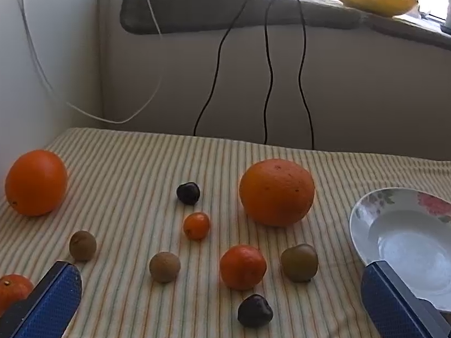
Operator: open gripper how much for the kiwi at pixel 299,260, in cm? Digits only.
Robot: 3.1
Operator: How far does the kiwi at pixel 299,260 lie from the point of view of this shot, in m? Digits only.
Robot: 0.268
